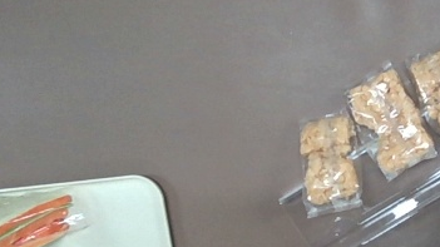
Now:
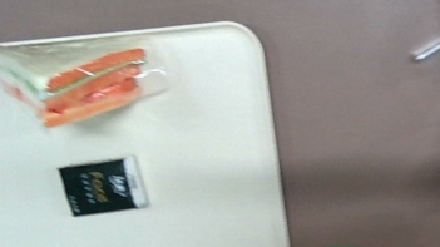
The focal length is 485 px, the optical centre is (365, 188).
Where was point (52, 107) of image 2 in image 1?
out of view
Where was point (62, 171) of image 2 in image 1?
out of view
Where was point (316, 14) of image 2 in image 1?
[205, 167]
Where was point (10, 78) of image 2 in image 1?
out of view
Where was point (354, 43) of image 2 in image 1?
[235, 188]
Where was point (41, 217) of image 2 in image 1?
out of view
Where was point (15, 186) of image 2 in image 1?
out of view
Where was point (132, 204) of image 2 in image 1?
out of view
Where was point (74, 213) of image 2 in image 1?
out of view
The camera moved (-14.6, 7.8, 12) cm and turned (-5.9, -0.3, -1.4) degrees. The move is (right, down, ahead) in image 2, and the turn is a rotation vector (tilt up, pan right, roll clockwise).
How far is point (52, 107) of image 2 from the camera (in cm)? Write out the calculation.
Same point in image 1: out of view, so can't triangulate
Estimated depth ≈ 40.8 cm
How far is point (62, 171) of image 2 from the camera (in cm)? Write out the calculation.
Same point in image 1: out of view, so can't triangulate
Estimated depth ≈ 49.2 cm
